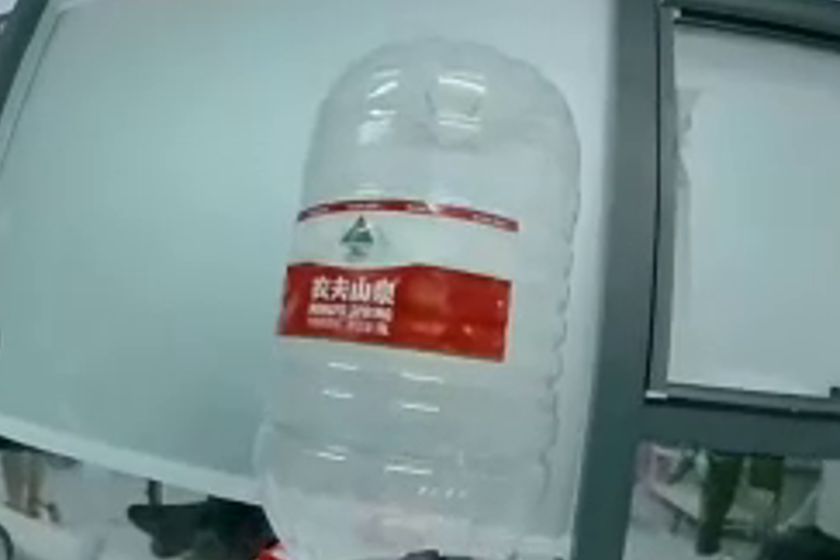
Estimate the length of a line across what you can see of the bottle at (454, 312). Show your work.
Physical span ≈ 19.9 cm
Endpoints: (285, 297), (563, 323)
Span in pixels = sqrt((563 - 285)^2 + (323 - 297)^2) = 279 px
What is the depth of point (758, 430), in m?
0.761
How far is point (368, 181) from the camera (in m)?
0.350
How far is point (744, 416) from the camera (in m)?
0.765
